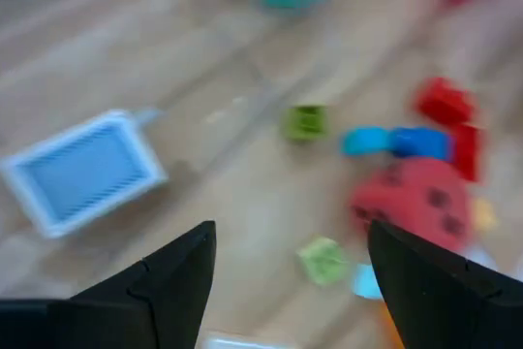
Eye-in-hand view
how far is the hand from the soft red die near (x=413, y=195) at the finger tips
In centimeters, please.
~19.3 cm
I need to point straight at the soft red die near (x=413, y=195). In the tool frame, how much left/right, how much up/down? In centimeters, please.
right by 11.4 cm / down by 4.9 cm
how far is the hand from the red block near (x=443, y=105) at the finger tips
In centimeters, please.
~32.0 cm
